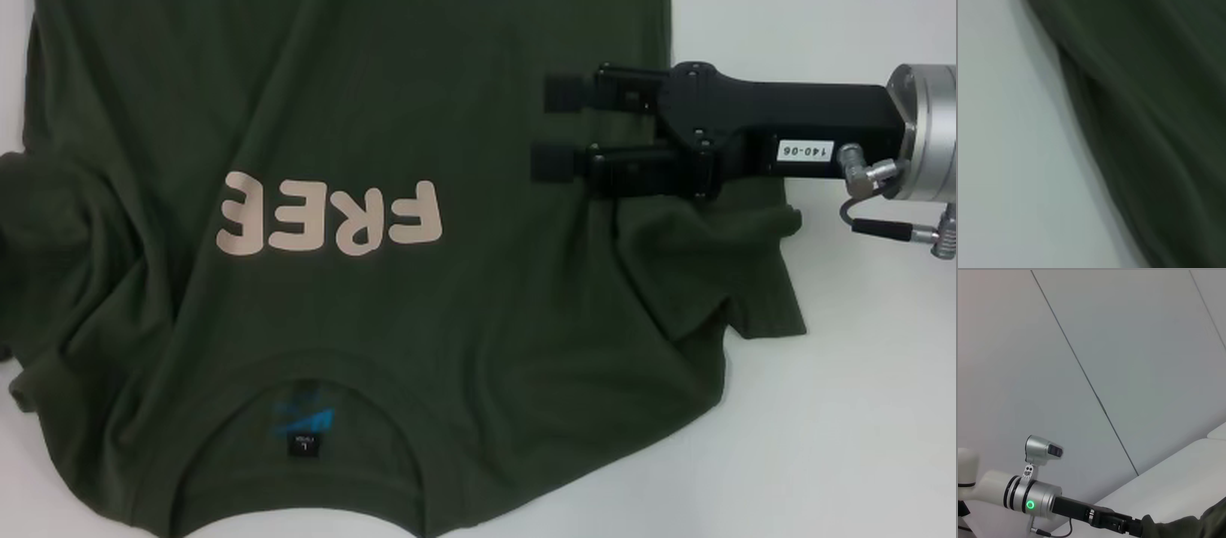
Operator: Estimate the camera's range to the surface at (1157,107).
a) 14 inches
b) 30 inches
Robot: a) 14 inches
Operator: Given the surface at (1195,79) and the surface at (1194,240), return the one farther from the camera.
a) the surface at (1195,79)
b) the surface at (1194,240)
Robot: a) the surface at (1195,79)
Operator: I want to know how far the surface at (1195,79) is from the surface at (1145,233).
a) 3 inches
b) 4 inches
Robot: b) 4 inches
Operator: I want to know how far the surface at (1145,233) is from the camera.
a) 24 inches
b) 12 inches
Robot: b) 12 inches
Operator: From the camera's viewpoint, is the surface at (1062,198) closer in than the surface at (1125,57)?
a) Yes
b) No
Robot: a) Yes
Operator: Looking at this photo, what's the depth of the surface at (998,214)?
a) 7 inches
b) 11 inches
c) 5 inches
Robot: b) 11 inches
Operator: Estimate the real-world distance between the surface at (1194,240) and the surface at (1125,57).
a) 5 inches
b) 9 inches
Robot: a) 5 inches
